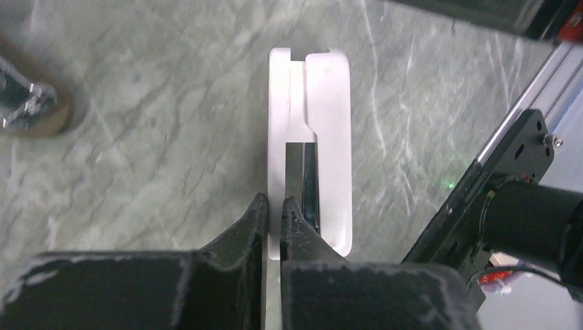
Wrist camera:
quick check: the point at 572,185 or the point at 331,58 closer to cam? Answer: point at 331,58
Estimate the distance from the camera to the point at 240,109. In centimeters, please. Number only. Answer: 15.3
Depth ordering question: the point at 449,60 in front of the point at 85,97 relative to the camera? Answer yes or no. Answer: No.
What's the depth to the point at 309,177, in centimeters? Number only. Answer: 14.1
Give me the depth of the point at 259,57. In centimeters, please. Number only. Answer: 15.3
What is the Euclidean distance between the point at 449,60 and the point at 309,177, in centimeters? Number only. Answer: 15.6
